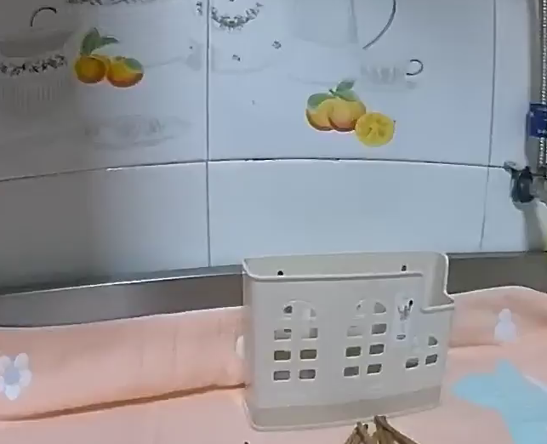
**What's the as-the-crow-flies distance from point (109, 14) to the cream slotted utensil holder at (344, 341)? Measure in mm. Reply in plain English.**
The Euclidean distance from point (109, 14) to the cream slotted utensil holder at (344, 341) measures 371 mm.

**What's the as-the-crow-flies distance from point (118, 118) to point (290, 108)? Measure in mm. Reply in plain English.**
The Euclidean distance from point (118, 118) to point (290, 108) measures 167 mm.

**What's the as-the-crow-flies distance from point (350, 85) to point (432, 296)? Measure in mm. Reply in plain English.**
The Euclidean distance from point (350, 85) to point (432, 296) measures 231 mm.

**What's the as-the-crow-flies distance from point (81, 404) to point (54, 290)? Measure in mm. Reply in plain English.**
The Euclidean distance from point (81, 404) to point (54, 290) measures 112 mm.

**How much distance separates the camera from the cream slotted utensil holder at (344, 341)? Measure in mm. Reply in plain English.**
From the lens, the cream slotted utensil holder at (344, 341) is about 429 mm away.

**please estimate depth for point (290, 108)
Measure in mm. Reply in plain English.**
Along the camera's viewing axis, point (290, 108) is 521 mm out.

